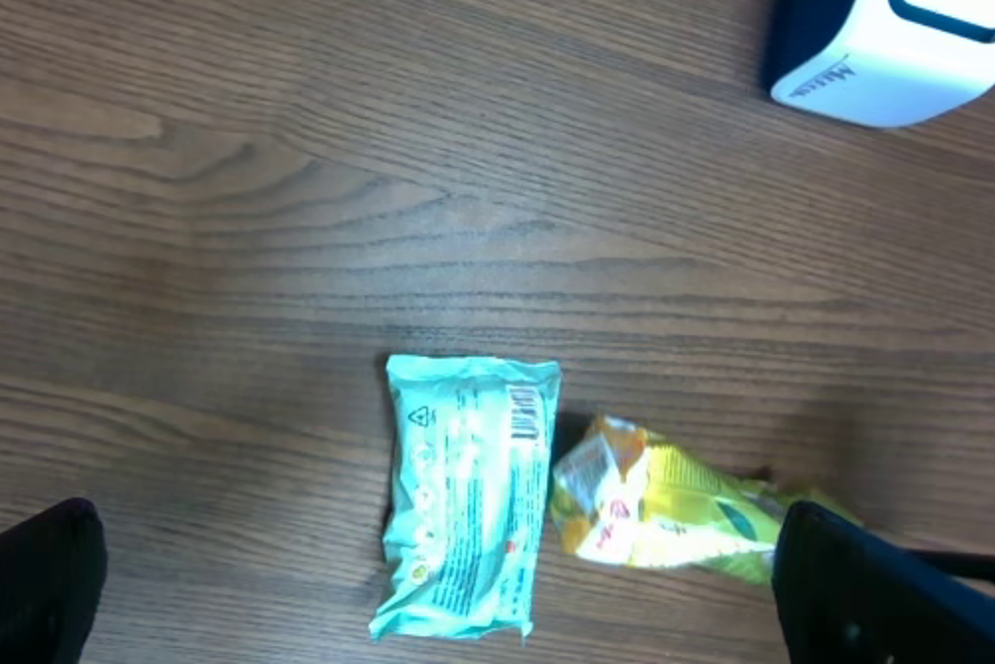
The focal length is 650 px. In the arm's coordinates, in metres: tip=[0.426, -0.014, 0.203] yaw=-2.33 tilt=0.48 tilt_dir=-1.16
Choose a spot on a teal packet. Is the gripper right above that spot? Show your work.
Teal packet: pixel (474, 403)
Going straight down, the gripper lands at: (338, 375)
Error right in the picture: about 0.060 m
Error up in the picture: about -0.011 m
Picture right, in the arm's axes = (cos(yaw), sin(yaw)) = (cos(-2.33), sin(-2.33)) = (-0.688, -0.725)
Picture up, in the arm's axes = (-sin(yaw), cos(yaw)) = (0.725, -0.688)
Move = error right * picture right + error up * picture up = 0.060 * (-0.688, -0.725) + (-0.011) * (0.725, -0.688) = (-0.049, -0.036) m
New position = tip + move = (0.426, -0.014) + (-0.049, -0.036) = (0.377, -0.050) m
Distance to move = sqrt((-0.049)^2 + (-0.036)^2) = 0.061 m
Lined up (within 0.02 m)? 0.061 >= 0.02, so no
